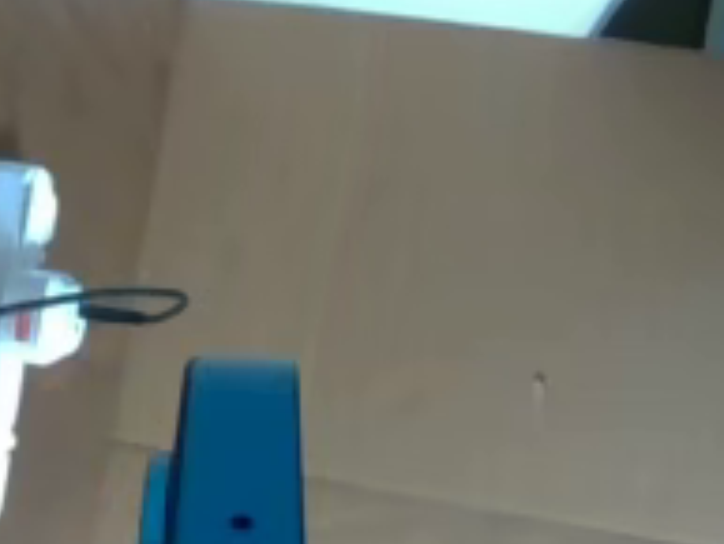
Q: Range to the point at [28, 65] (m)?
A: 0.70 m
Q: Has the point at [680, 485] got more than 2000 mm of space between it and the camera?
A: no
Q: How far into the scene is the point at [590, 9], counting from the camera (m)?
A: 0.98 m
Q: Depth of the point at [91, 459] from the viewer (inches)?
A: 40 in
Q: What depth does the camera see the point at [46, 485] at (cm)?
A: 88 cm
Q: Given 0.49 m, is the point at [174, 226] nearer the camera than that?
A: no
